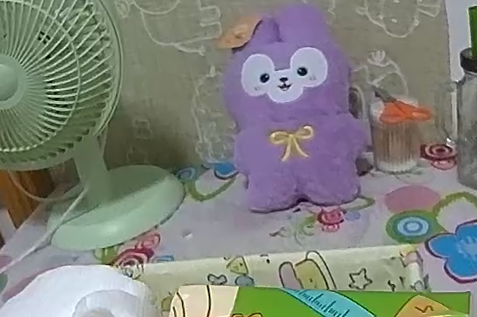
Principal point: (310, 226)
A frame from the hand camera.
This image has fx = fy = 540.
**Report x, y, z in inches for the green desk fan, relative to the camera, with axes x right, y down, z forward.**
(-9.8, -6.6, 15.1)

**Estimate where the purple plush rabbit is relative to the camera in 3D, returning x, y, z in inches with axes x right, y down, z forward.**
(-0.3, -3.8, 20.5)

